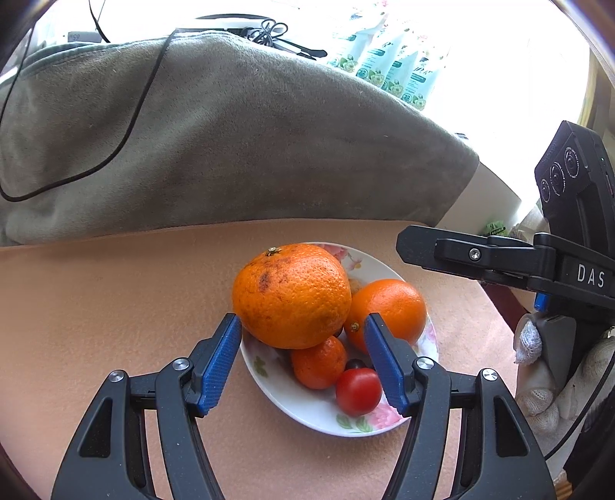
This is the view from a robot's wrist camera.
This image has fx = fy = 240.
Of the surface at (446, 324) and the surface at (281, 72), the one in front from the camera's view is the surface at (281, 72).
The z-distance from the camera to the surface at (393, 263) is 29.6cm.
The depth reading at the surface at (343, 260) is 23.9cm.
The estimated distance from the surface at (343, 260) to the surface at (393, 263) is 9.6cm.
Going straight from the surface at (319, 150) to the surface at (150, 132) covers 15.4cm.
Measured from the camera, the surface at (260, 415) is 13.2cm away.
